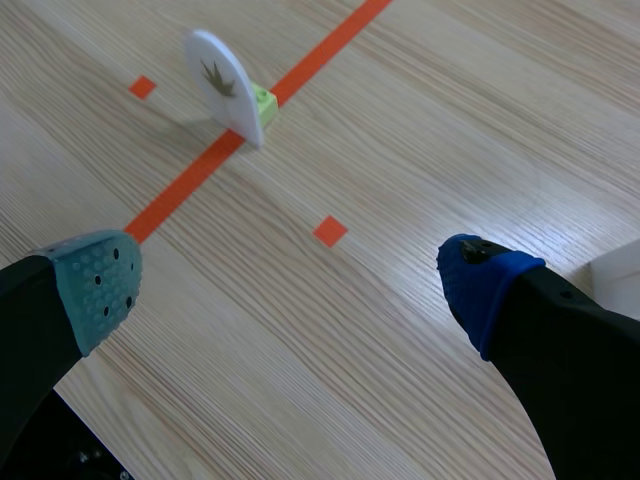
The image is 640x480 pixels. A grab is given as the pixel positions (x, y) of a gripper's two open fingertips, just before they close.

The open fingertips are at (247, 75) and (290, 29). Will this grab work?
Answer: No

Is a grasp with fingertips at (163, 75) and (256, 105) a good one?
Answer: No

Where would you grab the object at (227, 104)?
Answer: [[179, 55], [262, 95]]

